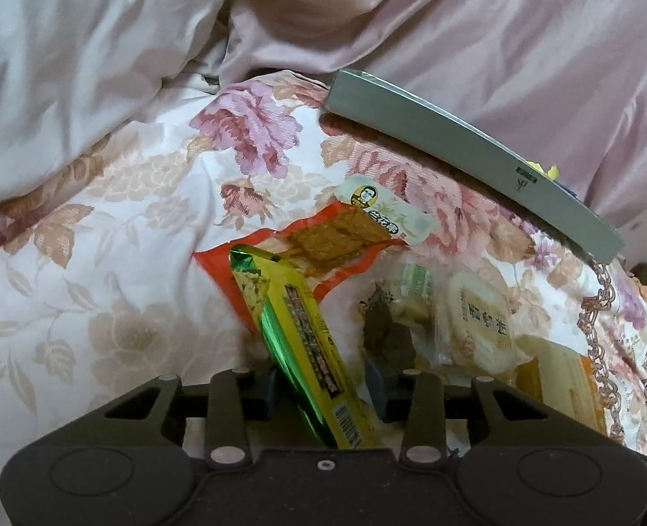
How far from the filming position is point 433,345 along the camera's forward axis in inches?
7.32

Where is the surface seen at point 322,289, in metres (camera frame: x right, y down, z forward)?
(0.000, 0.016, 0.200)

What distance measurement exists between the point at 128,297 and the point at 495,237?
0.988ft

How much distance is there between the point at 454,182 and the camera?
27.9 cm

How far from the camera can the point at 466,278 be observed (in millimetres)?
209

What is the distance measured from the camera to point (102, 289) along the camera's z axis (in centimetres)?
14.8

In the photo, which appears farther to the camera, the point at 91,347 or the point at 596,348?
the point at 596,348

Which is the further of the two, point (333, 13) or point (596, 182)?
point (596, 182)

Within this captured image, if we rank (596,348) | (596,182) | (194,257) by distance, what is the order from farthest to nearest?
(596,182) → (596,348) → (194,257)

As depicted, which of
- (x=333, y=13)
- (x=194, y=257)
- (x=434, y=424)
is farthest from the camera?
(x=333, y=13)

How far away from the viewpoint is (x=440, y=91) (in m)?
0.493

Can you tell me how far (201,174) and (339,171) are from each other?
118mm

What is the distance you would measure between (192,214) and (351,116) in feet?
0.485

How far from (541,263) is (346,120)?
23.8cm

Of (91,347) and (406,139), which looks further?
(406,139)

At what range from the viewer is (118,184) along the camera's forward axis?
21.4 centimetres

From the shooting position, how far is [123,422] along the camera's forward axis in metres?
0.062

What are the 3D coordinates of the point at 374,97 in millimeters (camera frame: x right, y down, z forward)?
(40, -131, 239)

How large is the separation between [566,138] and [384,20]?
1.383 feet

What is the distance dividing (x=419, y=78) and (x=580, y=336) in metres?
0.456

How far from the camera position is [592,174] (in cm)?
55.6

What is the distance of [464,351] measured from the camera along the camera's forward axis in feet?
0.577

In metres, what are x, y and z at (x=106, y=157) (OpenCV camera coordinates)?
(-0.170, -0.085, 0.213)
